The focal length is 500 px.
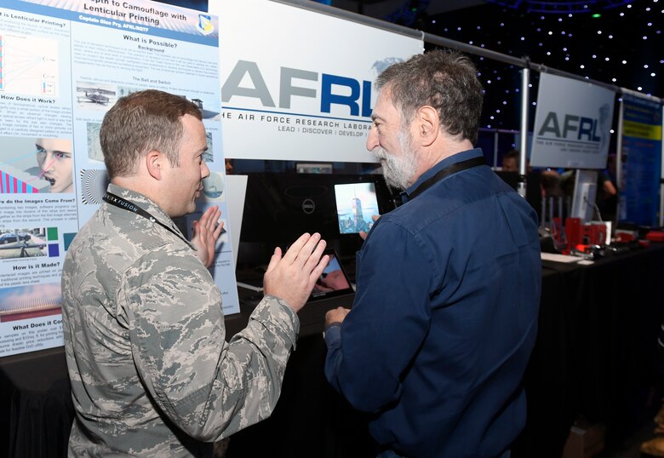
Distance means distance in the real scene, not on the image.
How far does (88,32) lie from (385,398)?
4.41 feet

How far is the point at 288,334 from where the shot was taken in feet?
3.64

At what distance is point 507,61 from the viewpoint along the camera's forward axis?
3.23m

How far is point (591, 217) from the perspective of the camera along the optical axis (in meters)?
3.85

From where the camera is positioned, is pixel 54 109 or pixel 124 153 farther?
pixel 54 109

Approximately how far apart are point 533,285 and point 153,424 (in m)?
0.94

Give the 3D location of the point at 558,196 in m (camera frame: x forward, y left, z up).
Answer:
(3.70, -1.67, 0.24)

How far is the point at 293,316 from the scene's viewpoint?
3.76ft

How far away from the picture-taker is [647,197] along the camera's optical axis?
490 centimetres

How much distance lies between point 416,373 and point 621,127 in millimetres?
4120

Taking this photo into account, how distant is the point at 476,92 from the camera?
1.23 meters

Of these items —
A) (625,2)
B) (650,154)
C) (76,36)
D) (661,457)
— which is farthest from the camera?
(625,2)

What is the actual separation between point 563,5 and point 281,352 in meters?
7.07

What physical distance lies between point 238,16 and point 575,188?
2.78 meters

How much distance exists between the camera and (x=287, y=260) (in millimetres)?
1220

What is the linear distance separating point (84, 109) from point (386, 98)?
35.6 inches

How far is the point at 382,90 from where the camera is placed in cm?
129

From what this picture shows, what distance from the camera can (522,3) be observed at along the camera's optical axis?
708cm

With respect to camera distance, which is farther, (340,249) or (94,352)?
(340,249)

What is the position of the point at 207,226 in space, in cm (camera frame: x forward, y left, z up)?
(173, 43, 1)

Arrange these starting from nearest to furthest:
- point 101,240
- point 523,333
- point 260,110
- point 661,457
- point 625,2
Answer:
point 101,240, point 523,333, point 260,110, point 661,457, point 625,2

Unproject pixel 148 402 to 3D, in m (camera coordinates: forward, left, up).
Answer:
(1.04, 0.38, -0.36)

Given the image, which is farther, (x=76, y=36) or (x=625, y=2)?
(x=625, y=2)
